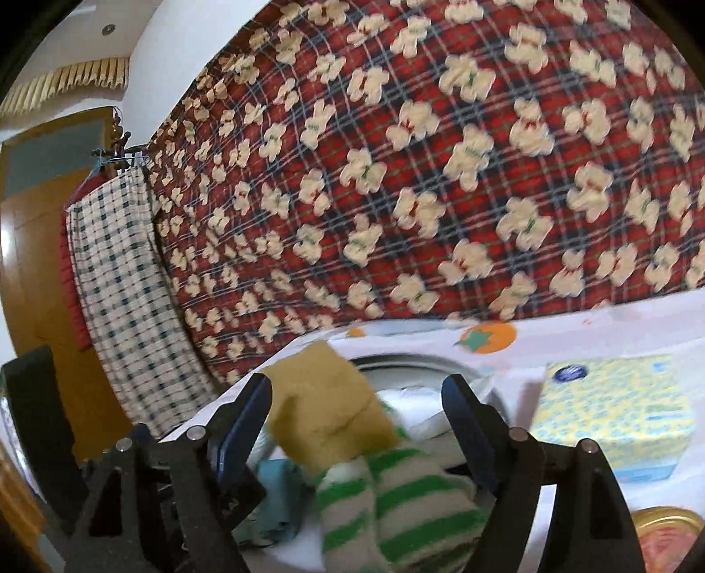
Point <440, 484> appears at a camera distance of 97 millimeters.
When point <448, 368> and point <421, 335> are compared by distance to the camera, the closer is point <448, 368>.
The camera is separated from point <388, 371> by 262 millimeters.
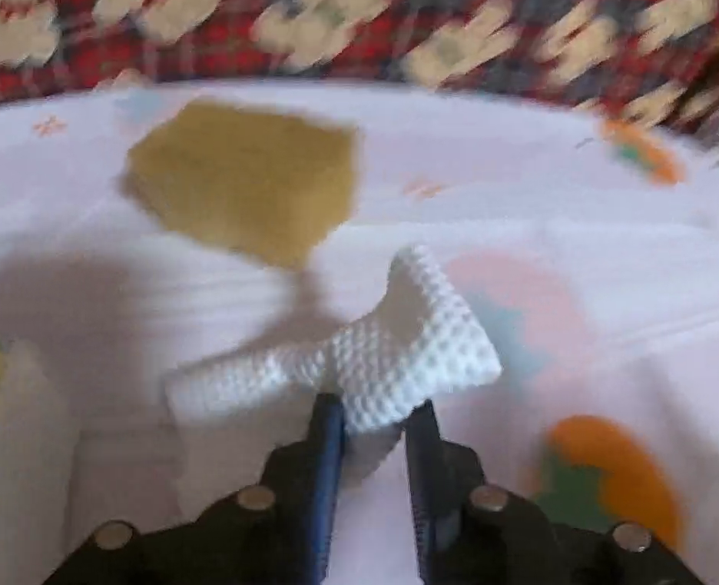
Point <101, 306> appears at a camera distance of 162 millimeters.
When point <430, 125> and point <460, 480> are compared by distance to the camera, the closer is point <460, 480>.
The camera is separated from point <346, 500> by 139 millimeters.
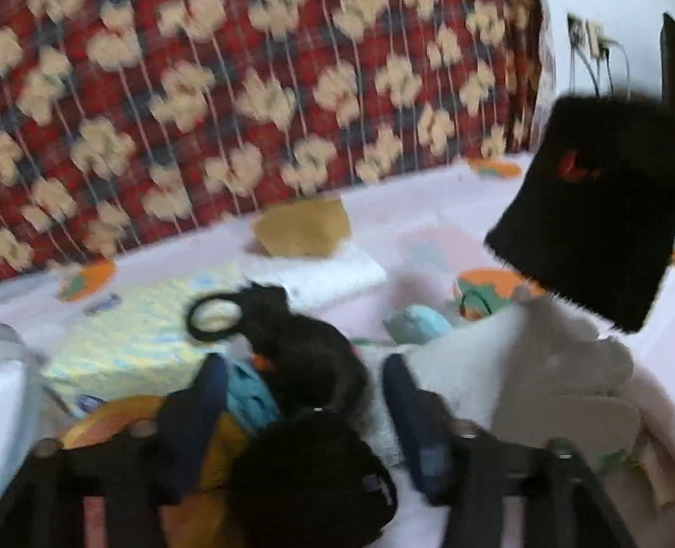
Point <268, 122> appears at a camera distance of 385 millimeters.
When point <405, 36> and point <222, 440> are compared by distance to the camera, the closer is point <222, 440>.
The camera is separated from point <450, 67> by 436 millimeters.
